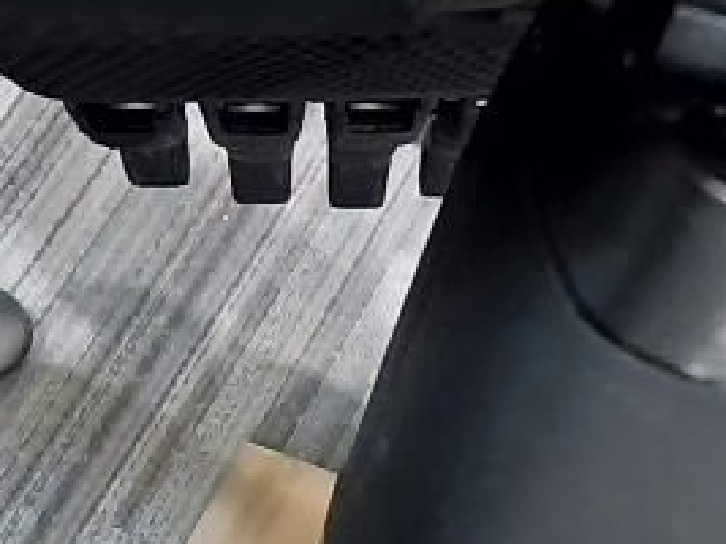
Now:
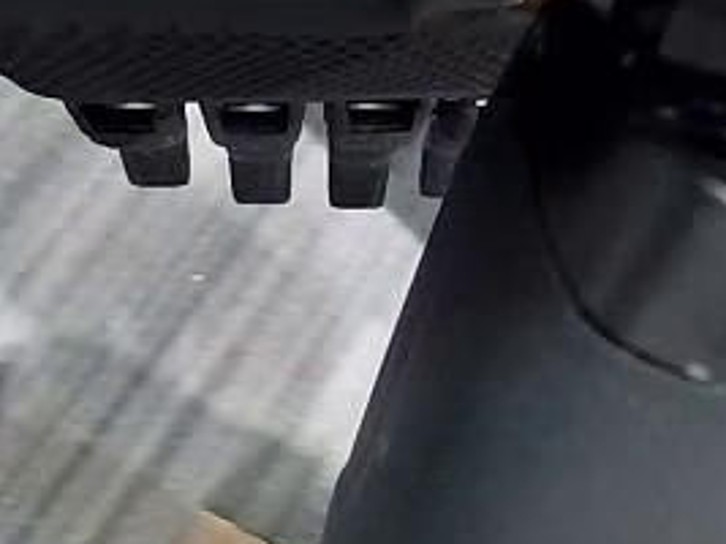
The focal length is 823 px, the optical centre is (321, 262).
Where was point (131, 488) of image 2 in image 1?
[177, 424]
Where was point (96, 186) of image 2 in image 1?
hidden
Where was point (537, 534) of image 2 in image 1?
on the gripper
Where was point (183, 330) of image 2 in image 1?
[215, 269]
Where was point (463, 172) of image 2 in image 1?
on the gripper
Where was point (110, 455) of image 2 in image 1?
[153, 393]
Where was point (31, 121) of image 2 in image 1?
hidden
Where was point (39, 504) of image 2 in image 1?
[91, 441]
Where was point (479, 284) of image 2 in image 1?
on the gripper
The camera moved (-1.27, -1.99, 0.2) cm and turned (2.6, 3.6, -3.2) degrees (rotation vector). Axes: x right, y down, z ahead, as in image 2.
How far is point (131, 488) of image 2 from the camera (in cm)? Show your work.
Same point in image 1: (177, 424)
Lens distortion: small
Corrected for the turn = (177, 424) rotated by (-2.6, -3.6, 3.2) degrees = (111, 456)
Shift in y = 456 - 488 = -32 px
Pixels from centre = 456 - 262 = 194 px
Depth = (focal length * move down - pixels from centre * move ahead) / shift = (823 * (-1.99) - 194 * 0.2) / (-32) = (-1637.77 - 38.8) / (-32) = -1676.57 / (-32) = 52.4 cm
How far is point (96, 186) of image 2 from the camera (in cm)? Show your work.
Same point in image 1: hidden, so can't triangulate
Depth by eye ~ 53.8 cm
